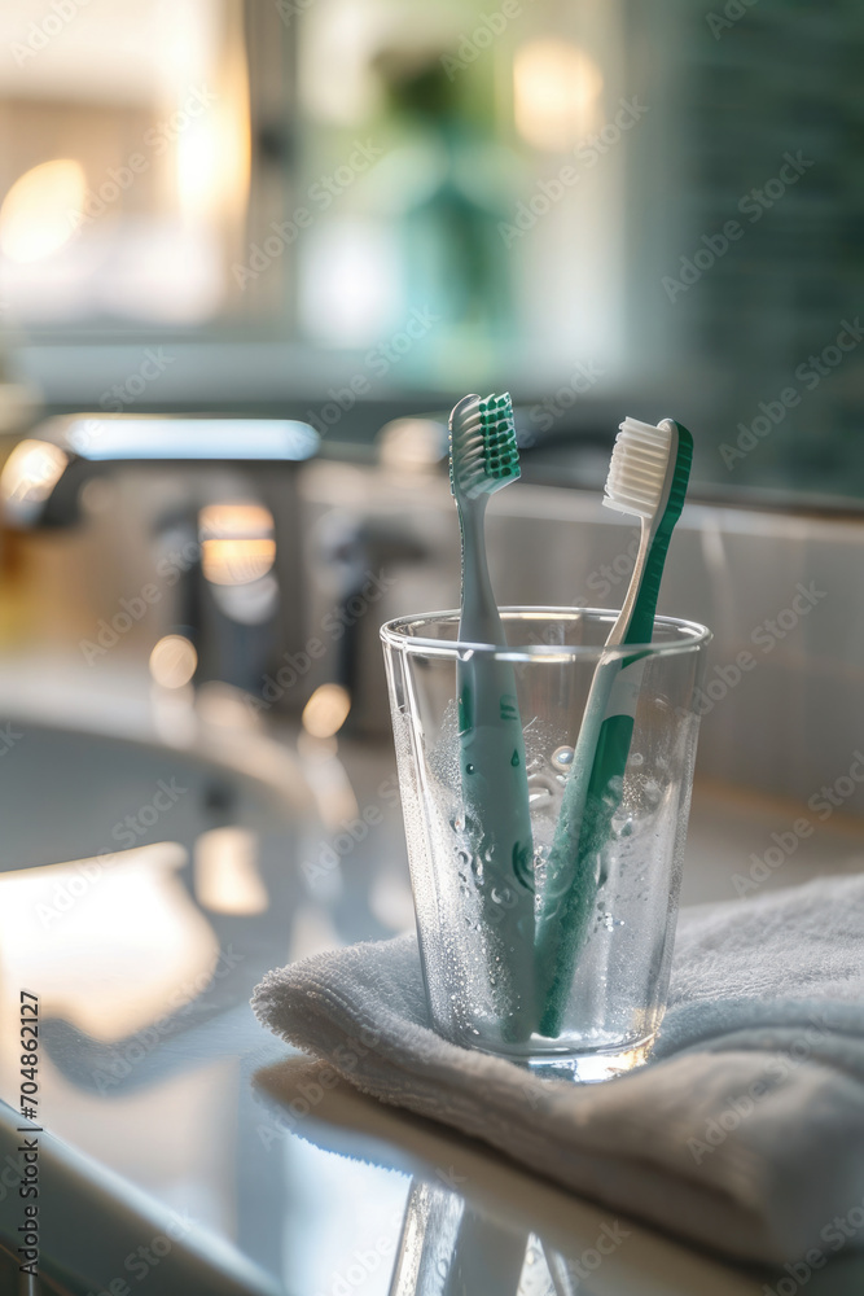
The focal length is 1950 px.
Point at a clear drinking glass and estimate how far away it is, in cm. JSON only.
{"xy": [606, 868], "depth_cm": 50.8}
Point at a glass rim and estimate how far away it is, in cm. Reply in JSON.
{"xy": [540, 651], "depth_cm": 50.8}
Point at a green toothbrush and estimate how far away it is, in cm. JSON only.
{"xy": [491, 719], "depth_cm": 50.1}
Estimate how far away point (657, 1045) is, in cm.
51.6
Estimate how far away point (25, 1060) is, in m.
0.560
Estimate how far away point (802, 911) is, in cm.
62.8
